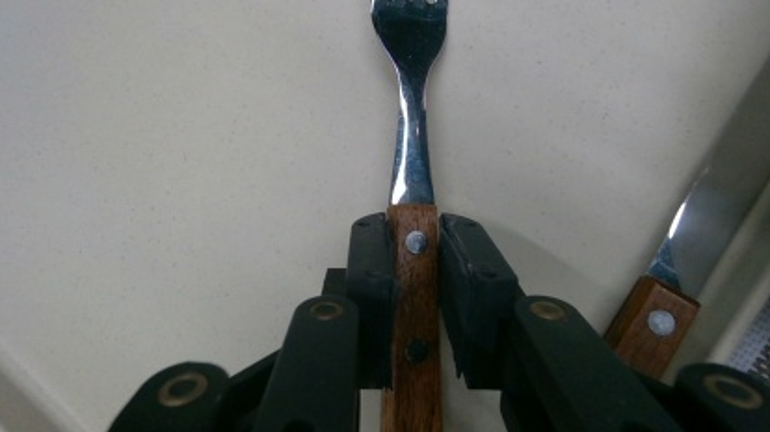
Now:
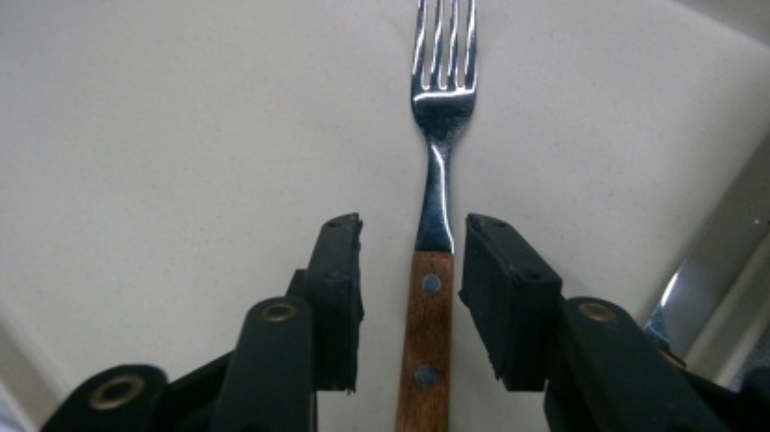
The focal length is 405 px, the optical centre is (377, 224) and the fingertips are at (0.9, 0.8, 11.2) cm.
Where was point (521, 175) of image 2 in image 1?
[502, 103]
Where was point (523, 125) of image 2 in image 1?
[502, 42]
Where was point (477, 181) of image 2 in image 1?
[451, 116]
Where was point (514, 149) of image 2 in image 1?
[493, 72]
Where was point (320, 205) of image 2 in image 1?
[290, 156]
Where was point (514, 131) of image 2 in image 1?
[492, 50]
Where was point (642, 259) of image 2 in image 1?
[646, 188]
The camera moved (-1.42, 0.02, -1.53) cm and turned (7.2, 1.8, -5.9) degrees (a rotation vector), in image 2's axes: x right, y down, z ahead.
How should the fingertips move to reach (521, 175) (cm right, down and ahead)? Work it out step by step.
Match in image 1: (502, 103)
Lens distortion: small
Corrected for the turn = (502, 103) rotated by (-7.2, -1.8, 5.9) degrees = (494, 170)
Disparity in x = 494 - 521 = -27 px
Pixels from centre = 494 - 377 = 117 px
Depth = (focal length * move right - pixels from centre * move ahead) / disparity = (405 * (-1.42) - 117 * (-1.53)) / (-27) = (-575.1 - (-179.01)) / (-27) = -396.09 / (-27) = 14.7 cm
Right of the camera = (x - centre x) * depth / focal length = (521 - 377) * 14.7 / 405 = 5.2 cm
Down from the camera = (y - centre y) * depth / focal length = (175 - 224) * 14.7 / 405 = -1.8 cm
Offset = (right, down, depth) - fingertips = (5.2, -1.8, 14.7) - (0.9, 0.8, 11.2) = (4.3, -2.6, 3.5) cm
Between the fingers? no
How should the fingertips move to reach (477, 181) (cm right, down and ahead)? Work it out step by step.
Match in image 1: (451, 116)
Lens distortion: small
Corrected for the turn = (451, 116) rotated by (-7.2, -1.8, 5.9) degrees = (444, 177)
Disparity in x = 444 - 477 = -33 px
Pixels from centre = 444 - 377 = 67 px
Depth = (focal length * move right - pixels from centre * move ahead) / disparity = (405 * (-1.42) - 67 * (-1.53)) / (-33) = (-575.1 - (-102.51)) / (-33) = -472.59 / (-33) = 14.3 cm
Right of the camera = (x - centre x) * depth / focal length = (477 - 377) * 14.3 / 405 = 3.5 cm
Down from the camera = (y - centre y) * depth / focal length = (181 - 224) * 14.3 / 405 = -1.5 cm
Offset = (right, down, depth) - fingertips = (3.5, -1.5, 14.3) - (0.9, 0.8, 11.2) = (2.6, -2.3, 3.1) cm
Between the fingers? no
